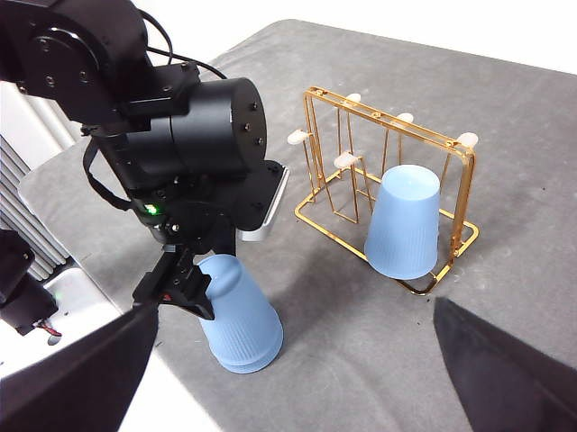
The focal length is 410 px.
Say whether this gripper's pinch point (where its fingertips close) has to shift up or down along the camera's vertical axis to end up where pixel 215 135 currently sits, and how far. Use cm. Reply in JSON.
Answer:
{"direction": "up", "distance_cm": 8.0}

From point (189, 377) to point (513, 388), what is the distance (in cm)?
44.4

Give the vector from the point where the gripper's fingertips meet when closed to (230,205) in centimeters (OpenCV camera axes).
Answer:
(-5.0, -3.7, 18.2)

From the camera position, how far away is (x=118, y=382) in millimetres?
100

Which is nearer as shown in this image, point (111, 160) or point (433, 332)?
point (111, 160)

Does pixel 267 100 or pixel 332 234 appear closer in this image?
pixel 332 234

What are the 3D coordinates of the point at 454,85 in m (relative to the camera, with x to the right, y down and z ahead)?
(0.292, -0.239, 0.750)

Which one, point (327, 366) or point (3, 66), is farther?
point (327, 366)

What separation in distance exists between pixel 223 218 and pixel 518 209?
40.9 centimetres

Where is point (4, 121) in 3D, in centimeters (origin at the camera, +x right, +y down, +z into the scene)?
(-97.1, -31.1, 135.9)

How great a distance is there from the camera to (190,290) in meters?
0.343

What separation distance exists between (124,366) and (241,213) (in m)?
0.209

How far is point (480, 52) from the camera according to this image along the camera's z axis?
0.803 metres

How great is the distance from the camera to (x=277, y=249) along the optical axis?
570mm

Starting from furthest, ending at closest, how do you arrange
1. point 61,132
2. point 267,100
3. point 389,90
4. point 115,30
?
point 61,132 → point 267,100 → point 389,90 → point 115,30

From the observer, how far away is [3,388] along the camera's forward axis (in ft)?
0.255

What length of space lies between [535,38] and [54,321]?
0.891 m

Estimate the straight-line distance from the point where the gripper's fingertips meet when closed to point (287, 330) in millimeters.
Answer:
376

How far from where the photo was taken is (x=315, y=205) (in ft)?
2.016

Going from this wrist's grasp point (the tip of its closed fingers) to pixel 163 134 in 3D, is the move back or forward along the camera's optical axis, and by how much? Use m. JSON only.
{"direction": "forward", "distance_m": 0.142}

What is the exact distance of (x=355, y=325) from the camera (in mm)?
471

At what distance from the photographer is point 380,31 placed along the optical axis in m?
0.931

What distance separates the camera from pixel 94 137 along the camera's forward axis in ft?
0.910

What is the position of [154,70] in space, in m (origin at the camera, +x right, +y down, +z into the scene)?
(-0.095, -0.097, 0.274)

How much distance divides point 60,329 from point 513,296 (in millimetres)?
568

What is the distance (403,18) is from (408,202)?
0.646m

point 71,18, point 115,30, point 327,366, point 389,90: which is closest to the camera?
point 71,18
